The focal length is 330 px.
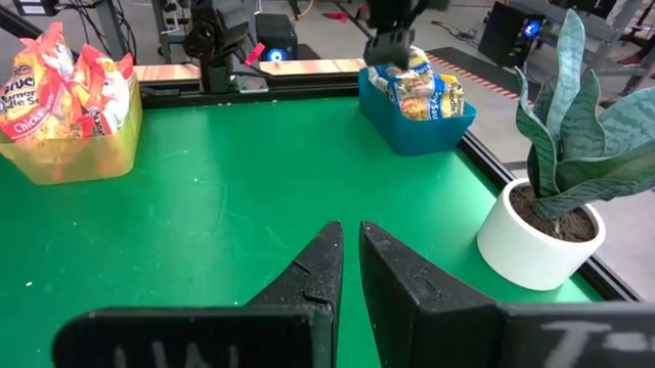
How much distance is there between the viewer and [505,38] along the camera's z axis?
10.500 ft

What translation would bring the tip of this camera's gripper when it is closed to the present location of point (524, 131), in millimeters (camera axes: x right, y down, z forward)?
(167, -65, 187)

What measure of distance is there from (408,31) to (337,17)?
3901 millimetres

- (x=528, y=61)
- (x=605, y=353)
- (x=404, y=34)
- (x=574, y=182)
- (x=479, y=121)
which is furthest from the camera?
(x=528, y=61)

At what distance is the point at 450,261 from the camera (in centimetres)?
36.4

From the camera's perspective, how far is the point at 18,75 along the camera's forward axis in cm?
37.3

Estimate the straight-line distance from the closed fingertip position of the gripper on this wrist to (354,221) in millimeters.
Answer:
289

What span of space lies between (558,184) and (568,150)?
0.103 feet

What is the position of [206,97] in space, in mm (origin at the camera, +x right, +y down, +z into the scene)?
(-202, -146, 565)

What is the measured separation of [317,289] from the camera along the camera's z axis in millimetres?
64

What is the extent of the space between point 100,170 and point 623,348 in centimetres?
47.9

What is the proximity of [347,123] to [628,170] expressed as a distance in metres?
0.38

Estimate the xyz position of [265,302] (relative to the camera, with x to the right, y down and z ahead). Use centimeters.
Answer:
(-1.1, 2.1, 6.0)

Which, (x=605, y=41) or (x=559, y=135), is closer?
(x=559, y=135)

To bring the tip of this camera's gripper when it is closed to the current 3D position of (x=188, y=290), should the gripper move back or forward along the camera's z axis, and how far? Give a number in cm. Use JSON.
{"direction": "forward", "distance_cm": 20.2}

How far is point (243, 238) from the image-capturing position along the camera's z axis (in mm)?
362

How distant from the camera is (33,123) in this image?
0.35 meters

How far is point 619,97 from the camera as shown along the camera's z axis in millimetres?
2866

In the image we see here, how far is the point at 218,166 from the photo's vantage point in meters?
0.45

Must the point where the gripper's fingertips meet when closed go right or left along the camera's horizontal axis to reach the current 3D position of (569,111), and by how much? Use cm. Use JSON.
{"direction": "right", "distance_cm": 20.0}

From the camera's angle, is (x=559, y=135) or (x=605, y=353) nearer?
(x=605, y=353)

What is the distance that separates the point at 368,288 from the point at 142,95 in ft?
1.88

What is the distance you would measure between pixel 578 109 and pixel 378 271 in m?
0.29

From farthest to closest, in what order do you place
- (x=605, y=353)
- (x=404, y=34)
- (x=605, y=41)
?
(x=605, y=41) → (x=404, y=34) → (x=605, y=353)

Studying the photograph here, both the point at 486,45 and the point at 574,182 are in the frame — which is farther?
the point at 486,45

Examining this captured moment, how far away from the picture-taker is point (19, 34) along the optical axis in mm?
441

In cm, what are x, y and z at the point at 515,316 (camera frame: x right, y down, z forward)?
(2.1, 1.5, 3.7)
